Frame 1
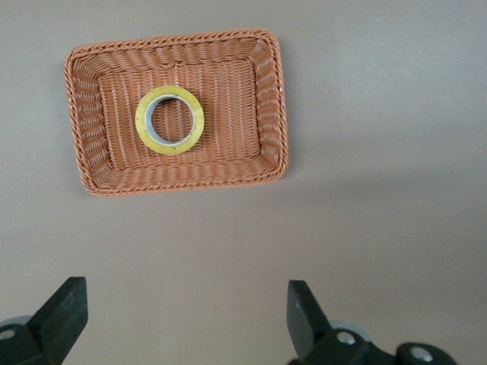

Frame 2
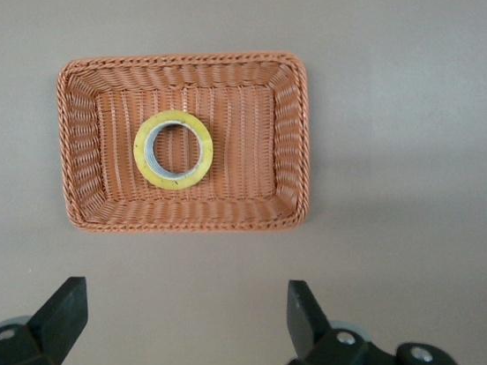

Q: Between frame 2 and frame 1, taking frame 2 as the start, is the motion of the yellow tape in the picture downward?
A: no
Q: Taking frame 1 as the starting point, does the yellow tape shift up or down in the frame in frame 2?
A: down
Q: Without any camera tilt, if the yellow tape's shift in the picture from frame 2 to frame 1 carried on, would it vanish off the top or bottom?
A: top
